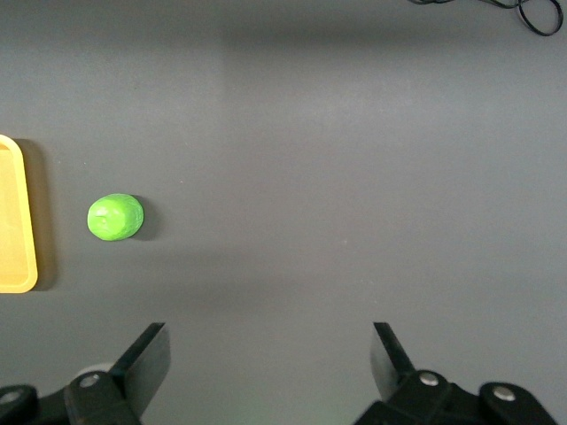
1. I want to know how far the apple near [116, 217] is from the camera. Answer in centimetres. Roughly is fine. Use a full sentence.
Seen from the camera, the apple near [116, 217] lies at a depth of 52 cm.
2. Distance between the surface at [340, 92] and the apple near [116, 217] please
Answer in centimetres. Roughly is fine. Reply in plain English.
Straight-line distance, the surface at [340, 92] to the apple near [116, 217]: 40 cm.
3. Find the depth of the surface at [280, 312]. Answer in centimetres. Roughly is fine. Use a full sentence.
The distance from the camera to the surface at [280, 312] is 61 cm.
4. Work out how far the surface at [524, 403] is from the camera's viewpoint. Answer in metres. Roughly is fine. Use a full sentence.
In this image, the depth of the surface at [524, 403] is roughly 0.09 m.
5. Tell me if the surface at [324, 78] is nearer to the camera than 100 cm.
yes
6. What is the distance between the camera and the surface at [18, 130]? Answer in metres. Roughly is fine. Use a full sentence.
From where the picture was taken, the surface at [18, 130] is about 0.56 m away.
